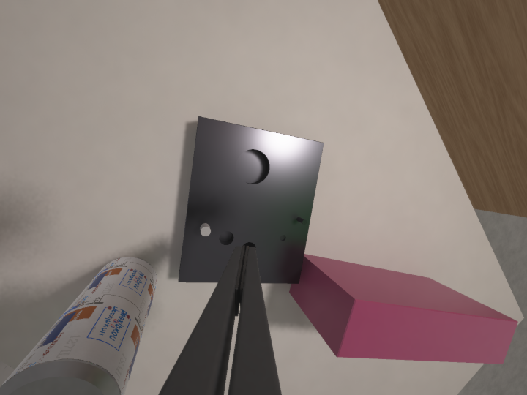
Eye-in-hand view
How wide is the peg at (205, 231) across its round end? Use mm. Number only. 9
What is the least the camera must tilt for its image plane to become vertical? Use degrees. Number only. 72
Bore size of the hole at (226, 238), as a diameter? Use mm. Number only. 14
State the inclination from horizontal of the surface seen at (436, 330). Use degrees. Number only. 0
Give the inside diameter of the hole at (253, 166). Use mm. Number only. 33
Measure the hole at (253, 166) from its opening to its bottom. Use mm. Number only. 13
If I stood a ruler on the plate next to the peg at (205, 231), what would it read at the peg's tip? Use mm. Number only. 13
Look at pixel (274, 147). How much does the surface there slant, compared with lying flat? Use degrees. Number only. 0
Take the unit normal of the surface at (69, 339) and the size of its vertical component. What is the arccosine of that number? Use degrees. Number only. 90
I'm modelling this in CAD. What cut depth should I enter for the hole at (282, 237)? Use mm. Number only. 3
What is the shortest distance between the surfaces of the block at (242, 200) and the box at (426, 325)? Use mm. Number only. 4
